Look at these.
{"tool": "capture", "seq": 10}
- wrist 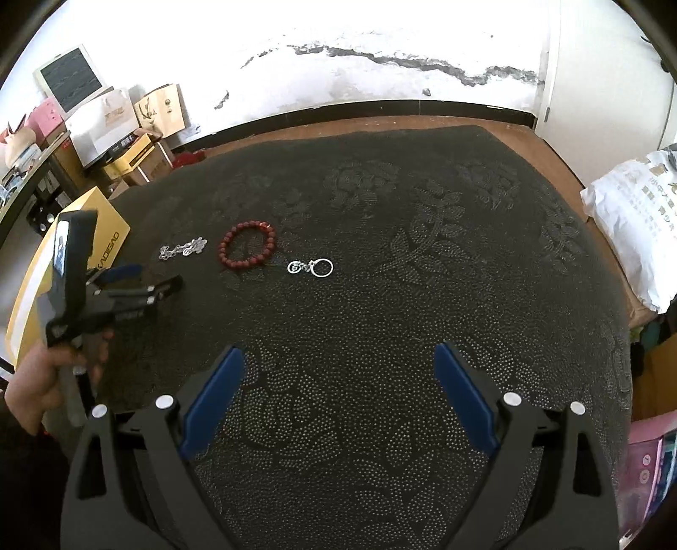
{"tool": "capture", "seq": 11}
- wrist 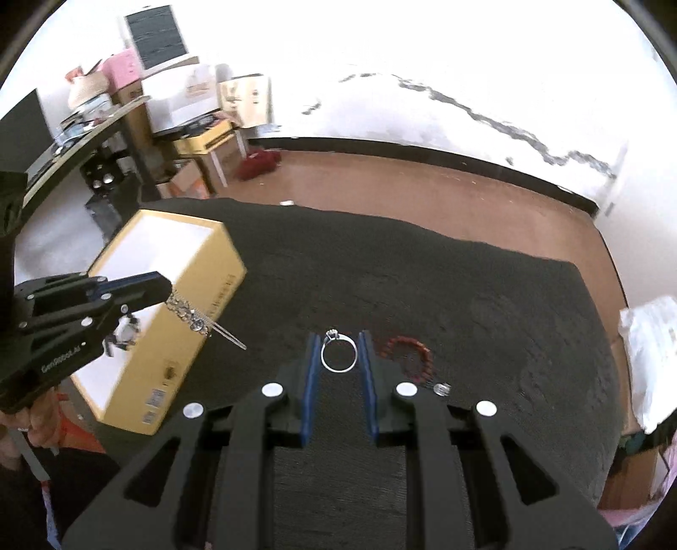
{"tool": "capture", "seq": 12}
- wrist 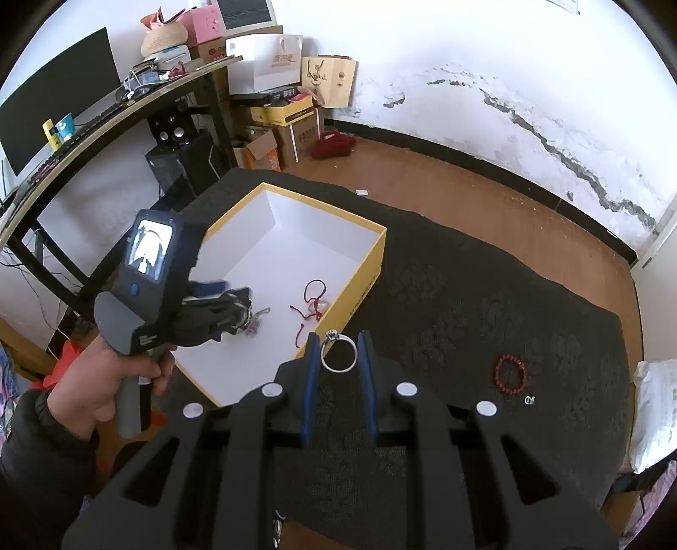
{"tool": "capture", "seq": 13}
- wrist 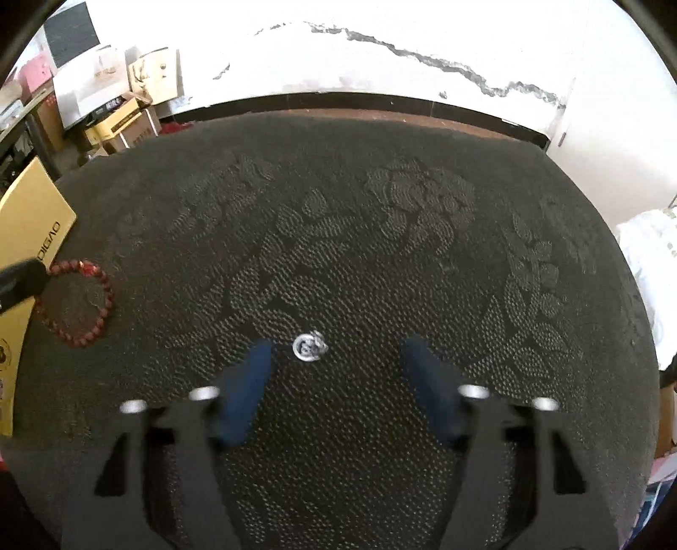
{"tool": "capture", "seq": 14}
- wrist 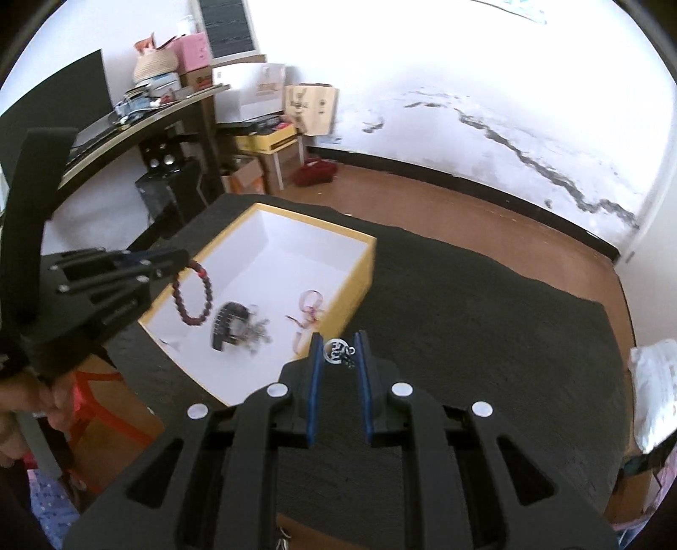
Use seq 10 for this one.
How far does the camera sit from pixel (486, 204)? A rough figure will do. 243 mm
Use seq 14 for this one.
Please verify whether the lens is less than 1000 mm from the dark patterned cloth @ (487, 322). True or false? True
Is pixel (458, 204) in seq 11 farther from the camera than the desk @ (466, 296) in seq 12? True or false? True
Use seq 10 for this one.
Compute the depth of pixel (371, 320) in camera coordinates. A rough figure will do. 195 mm
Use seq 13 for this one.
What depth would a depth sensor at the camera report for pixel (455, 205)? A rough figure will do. 175 mm
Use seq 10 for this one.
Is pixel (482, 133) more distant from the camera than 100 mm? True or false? True
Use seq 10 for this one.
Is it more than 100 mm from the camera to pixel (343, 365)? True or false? True
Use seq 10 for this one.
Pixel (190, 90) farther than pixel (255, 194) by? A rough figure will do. 773 mm
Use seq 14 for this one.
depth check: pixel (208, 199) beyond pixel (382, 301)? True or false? True
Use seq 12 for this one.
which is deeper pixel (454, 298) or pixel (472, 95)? Pixel (472, 95)
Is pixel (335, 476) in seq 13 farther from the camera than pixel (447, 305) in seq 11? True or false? False
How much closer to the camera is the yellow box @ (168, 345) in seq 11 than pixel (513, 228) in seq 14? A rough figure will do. 1001 mm
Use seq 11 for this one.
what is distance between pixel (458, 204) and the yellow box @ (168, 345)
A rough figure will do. 1285 mm
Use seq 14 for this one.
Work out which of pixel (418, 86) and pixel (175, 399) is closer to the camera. Pixel (175, 399)
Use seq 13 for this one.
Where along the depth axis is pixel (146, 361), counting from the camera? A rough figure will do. 115 mm
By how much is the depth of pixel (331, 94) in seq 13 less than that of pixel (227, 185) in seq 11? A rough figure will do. 256 mm
